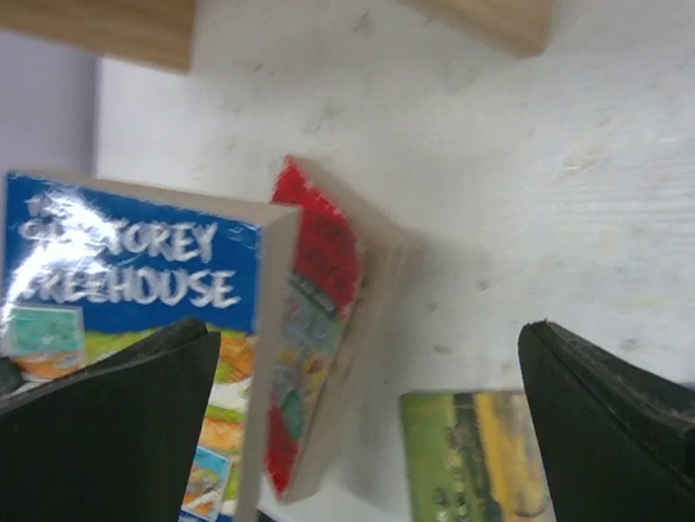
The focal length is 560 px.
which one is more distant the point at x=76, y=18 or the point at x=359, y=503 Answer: It would be the point at x=76, y=18.
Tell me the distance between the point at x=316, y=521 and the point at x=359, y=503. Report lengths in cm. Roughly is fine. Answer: It comes to 5 centimetres.
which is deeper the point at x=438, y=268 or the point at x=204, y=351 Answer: Looks like the point at x=438, y=268.
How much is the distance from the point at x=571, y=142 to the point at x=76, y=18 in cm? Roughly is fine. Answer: About 43 centimetres apart.
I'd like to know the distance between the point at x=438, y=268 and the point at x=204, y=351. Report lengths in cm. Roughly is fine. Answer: approx 19 centimetres
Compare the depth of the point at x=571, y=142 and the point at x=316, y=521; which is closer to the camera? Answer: The point at x=571, y=142, I think.
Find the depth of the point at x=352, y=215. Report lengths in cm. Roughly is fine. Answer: About 35 centimetres from the camera.
